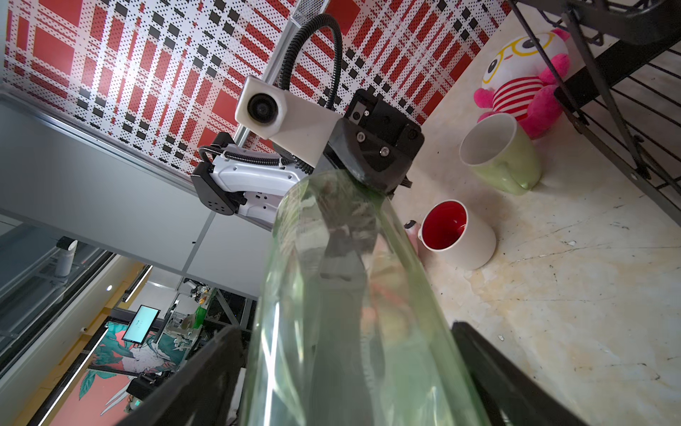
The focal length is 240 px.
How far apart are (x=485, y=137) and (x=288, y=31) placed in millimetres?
526

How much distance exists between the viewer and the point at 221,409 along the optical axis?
85 mm

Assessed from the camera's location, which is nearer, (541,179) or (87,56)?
(541,179)

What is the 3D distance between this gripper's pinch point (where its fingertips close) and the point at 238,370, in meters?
0.045

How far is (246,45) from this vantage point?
61.4cm

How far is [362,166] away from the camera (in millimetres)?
147

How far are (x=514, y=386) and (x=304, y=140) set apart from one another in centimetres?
18.6

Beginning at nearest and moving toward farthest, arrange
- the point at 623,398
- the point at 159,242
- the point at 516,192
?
the point at 623,398, the point at 516,192, the point at 159,242

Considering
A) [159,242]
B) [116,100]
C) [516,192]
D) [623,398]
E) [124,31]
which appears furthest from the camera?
[159,242]

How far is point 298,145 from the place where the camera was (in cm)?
20.2

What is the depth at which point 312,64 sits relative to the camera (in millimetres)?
653

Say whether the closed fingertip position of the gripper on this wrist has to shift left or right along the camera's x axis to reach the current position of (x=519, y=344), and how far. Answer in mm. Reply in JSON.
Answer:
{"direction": "right", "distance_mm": 219}

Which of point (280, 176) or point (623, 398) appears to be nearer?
point (623, 398)

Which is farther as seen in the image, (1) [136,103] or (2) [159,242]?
(2) [159,242]

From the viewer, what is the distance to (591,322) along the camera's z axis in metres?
0.255

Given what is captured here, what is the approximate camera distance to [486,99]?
435 mm

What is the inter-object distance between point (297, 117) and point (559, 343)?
0.358m

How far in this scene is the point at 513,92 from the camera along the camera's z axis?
1.278ft

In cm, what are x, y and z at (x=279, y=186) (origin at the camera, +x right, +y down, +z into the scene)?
(-9.9, -3.4, 37.3)

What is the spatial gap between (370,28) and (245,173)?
0.524 metres

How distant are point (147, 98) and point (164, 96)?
0.143ft

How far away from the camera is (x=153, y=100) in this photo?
65.1 centimetres

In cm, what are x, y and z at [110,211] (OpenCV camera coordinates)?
(-79.5, 0.8, 81.4)

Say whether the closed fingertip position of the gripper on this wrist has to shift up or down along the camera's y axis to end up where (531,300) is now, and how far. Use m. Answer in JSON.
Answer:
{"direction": "down", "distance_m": 0.058}

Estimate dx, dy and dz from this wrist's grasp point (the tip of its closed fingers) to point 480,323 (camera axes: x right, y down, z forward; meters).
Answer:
(0.197, 0.102, 0.248)

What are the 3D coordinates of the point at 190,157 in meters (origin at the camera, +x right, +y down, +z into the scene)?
(-0.471, -0.149, 0.737)

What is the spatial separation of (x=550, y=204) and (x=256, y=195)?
18.32 inches
